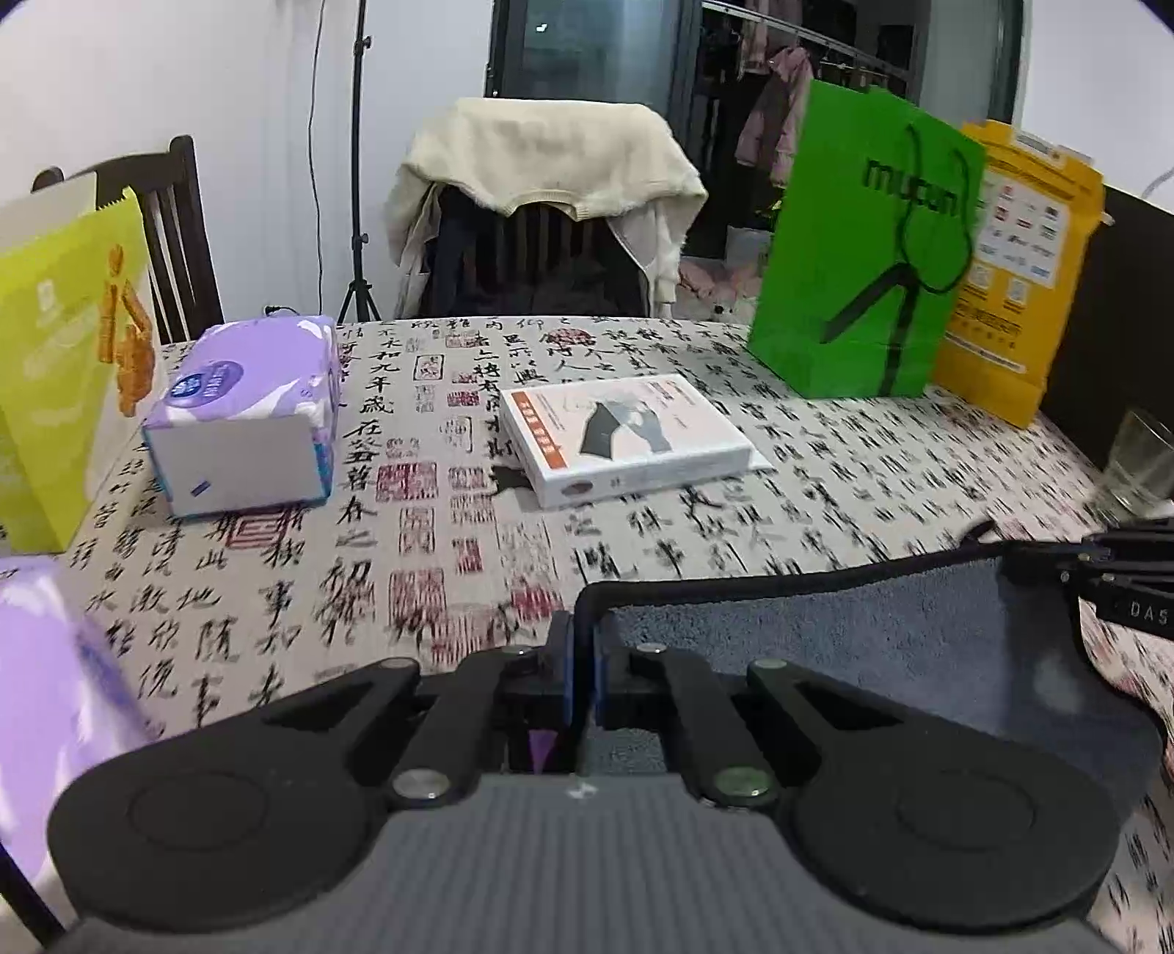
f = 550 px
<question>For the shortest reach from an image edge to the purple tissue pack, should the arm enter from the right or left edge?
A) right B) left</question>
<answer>B</answer>
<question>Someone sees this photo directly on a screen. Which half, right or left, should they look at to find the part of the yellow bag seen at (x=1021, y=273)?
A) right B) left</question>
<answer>A</answer>
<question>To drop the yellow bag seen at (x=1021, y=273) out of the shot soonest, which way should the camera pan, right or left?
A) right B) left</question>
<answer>B</answer>
